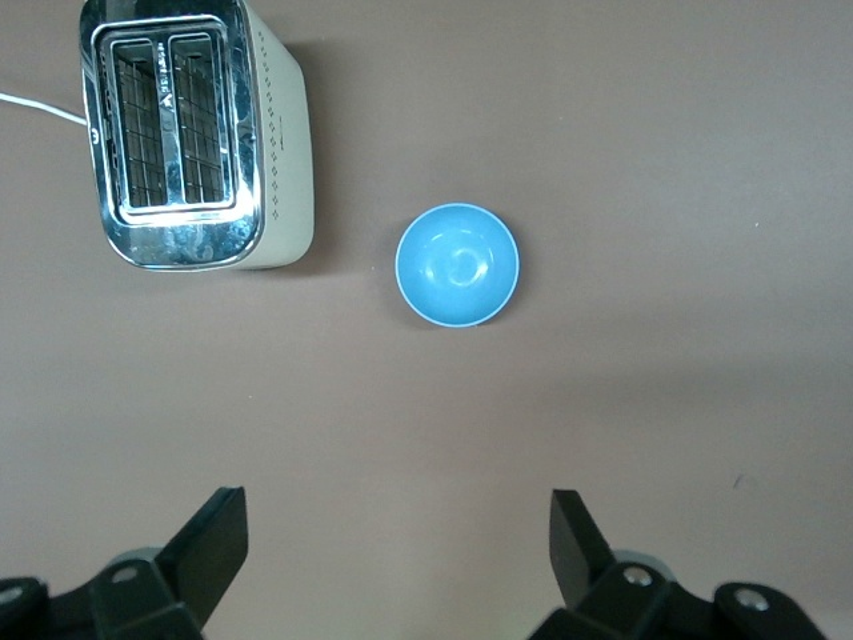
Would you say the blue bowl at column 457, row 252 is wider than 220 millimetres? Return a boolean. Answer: false
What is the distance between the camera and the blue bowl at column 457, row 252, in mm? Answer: 594 millimetres
